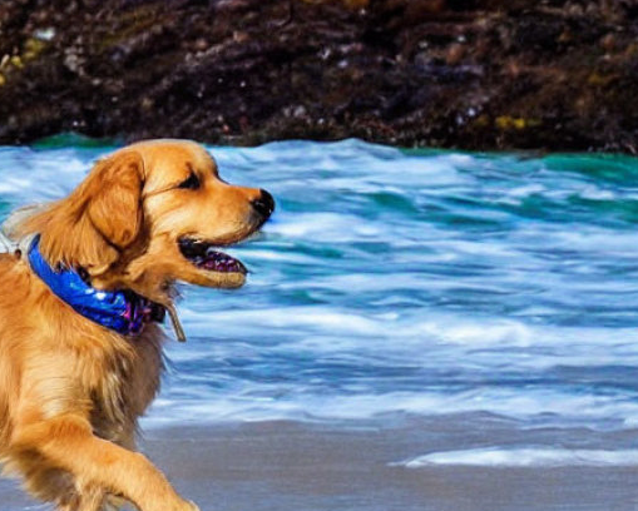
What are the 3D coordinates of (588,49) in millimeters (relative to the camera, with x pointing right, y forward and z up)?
(2437, 17114, 1865)

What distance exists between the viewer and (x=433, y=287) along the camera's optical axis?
35.2 ft

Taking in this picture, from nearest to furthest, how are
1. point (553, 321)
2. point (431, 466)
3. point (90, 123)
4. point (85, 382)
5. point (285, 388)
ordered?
1. point (85, 382)
2. point (431, 466)
3. point (285, 388)
4. point (553, 321)
5. point (90, 123)

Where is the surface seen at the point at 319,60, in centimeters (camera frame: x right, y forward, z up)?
(0, 1693, 176)

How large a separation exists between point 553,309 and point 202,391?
2.91m

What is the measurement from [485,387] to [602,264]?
4.45 meters

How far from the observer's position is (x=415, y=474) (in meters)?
6.01

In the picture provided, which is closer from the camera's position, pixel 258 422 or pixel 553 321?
pixel 258 422

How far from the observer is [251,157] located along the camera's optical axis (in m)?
16.1

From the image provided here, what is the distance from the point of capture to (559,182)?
15.4 metres

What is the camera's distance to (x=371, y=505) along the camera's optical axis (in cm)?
558

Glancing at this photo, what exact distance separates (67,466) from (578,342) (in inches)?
179

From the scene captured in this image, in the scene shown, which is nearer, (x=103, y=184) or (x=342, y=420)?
(x=103, y=184)

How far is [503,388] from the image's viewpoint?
7.48 m

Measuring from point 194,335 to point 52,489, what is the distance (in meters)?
4.07

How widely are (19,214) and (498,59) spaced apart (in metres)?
12.2

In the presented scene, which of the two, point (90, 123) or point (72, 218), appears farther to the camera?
point (90, 123)

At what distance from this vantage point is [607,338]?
890 cm

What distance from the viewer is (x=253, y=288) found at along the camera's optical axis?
34.9ft

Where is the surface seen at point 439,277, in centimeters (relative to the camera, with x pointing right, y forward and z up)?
(72, 1117, -13)

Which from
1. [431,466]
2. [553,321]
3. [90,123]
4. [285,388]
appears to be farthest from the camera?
[90,123]

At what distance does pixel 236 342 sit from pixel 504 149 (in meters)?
7.97

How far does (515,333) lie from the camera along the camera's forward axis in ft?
29.5
